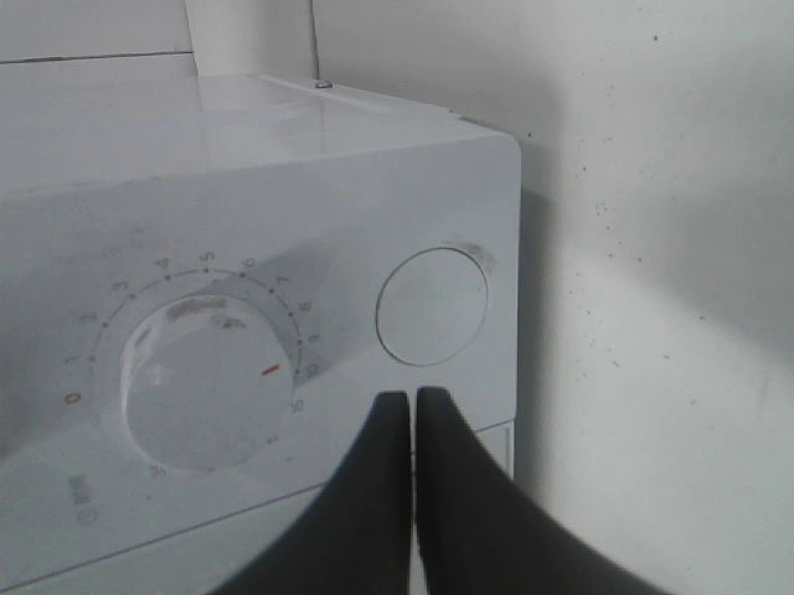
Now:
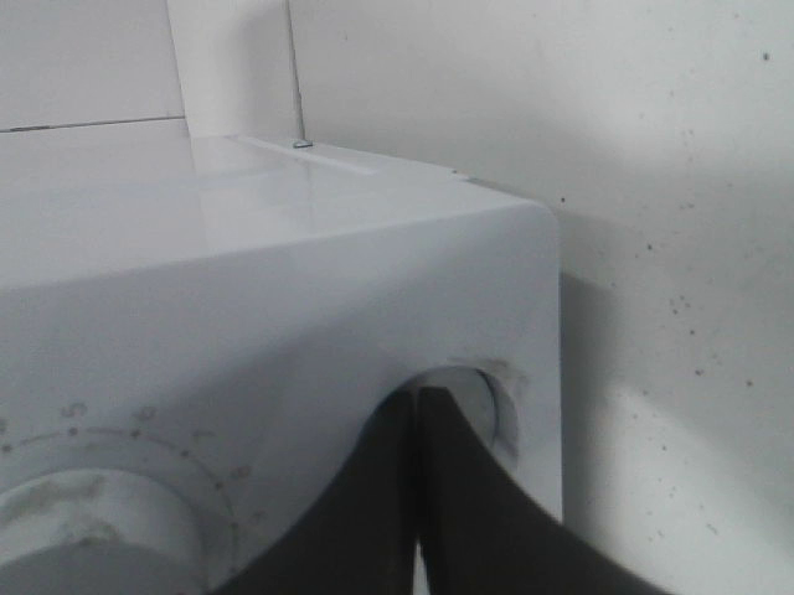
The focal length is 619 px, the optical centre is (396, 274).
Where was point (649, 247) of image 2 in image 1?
[584, 169]
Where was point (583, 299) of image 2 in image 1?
[541, 208]
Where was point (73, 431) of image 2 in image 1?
[206, 270]
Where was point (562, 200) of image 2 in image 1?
[529, 135]
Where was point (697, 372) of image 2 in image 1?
[610, 255]
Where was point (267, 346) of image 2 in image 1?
[324, 224]
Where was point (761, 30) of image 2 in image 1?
[654, 20]
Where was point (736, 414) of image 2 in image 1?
[629, 279]
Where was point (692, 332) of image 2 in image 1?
[607, 226]
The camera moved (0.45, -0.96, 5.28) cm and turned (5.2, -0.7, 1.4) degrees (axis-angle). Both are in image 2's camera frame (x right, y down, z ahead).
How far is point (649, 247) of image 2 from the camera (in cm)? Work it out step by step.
Same point in image 1: (584, 169)
Lens distortion: small
With the camera's turn undone = (584, 169) rotated by (-5.2, 0.7, -1.4) degrees = (588, 221)
Disparity in x = 588 − 649 = -61 px
Pixels from centre = 588 − 396 = 192 px
Depth = (focal length × move right − pixels from centre × move ahead) ÷ disparity = (619 × 0.45 − 192 × 5.28) ÷ (-61) = (278.55 − 1013.76) ÷ (-61) = -735.21 ÷ (-61) = 12.1 cm
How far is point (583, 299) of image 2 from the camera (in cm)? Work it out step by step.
Same point in image 1: (541, 208)
Lens distortion: small
With the camera's turn undone = (541, 208) rotated by (-5.2, 0.7, -1.4) degrees = (547, 261)
Disparity in y = 261 − 299 = -38 px
Pixels from centre = 261 − 274 = -13 px
Depth = (focal length × move down − pixels from centre × move ahead) ÷ disparity = (619 × (-0.96) − (-13) × 5.28) ÷ (-38) = (-594.24 − (-68.64)) ÷ (-38) = -525.6 ÷ (-38) = 13.8 cm
